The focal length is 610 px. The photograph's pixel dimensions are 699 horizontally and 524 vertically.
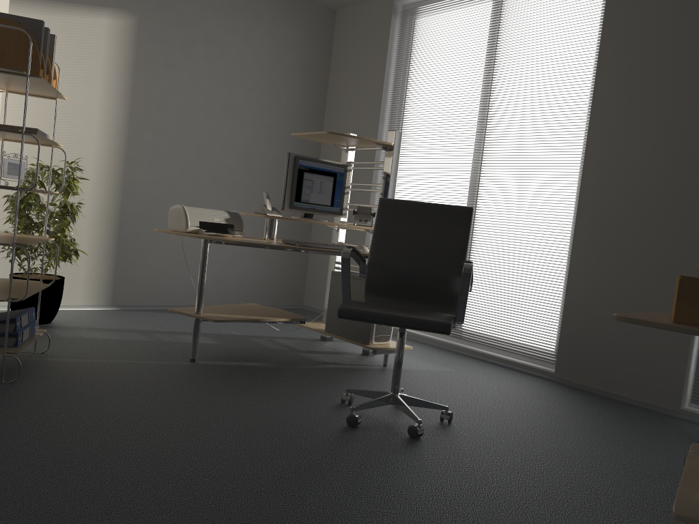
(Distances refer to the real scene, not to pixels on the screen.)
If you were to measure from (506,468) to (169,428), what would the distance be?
134cm

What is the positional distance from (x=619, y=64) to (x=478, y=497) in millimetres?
3017

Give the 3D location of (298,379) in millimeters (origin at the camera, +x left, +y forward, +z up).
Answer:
(283, 3366, -655)

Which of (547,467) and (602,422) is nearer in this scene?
(547,467)

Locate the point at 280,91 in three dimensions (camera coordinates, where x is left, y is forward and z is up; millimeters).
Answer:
(650, 5676, 1603)

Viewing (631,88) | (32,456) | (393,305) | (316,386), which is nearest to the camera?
(32,456)

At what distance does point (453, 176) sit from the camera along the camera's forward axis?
16.6 ft

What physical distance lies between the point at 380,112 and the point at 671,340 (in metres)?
3.09

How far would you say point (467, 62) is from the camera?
5.00m

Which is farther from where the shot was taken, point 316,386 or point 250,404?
point 316,386

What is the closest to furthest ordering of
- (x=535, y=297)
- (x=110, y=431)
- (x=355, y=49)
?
(x=110, y=431) → (x=535, y=297) → (x=355, y=49)

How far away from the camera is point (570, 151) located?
4.15m

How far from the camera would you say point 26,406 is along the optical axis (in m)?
2.45

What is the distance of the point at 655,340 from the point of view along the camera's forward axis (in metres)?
3.62

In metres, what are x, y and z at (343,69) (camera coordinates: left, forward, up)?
(0.06, 5.88, 1.87)

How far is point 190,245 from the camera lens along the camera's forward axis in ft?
17.3

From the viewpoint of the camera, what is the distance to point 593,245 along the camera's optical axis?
12.9 feet

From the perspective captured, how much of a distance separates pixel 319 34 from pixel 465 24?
5.28ft

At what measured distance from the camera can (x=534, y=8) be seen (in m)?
4.45

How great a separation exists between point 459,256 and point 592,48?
213 cm

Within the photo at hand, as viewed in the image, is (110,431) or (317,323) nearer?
(110,431)

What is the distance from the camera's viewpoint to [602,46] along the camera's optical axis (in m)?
3.96

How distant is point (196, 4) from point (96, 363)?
10.6ft
